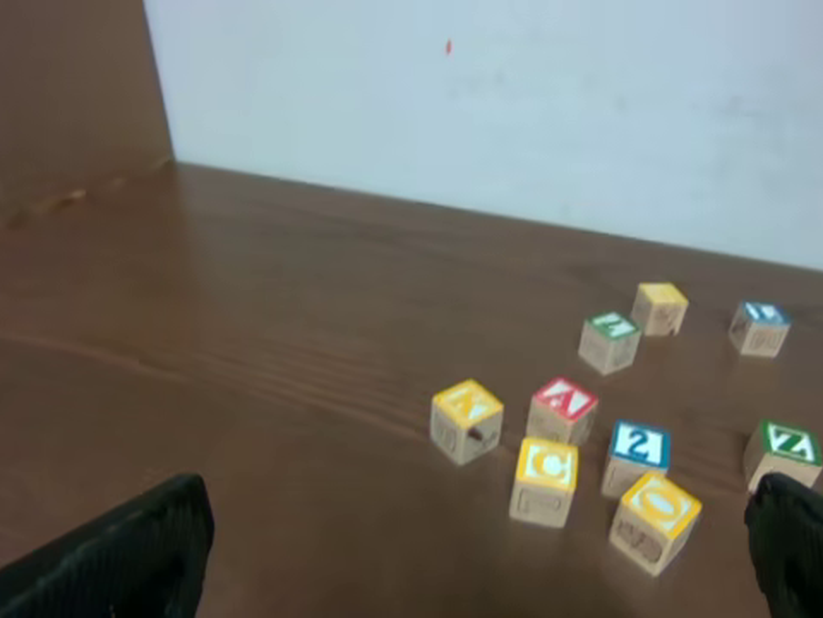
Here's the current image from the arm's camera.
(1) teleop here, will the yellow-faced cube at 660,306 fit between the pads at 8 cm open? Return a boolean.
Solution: True
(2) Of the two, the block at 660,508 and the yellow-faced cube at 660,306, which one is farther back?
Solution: yellow-faced cube
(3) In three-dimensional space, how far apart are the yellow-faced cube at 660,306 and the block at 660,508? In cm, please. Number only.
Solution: 20.0
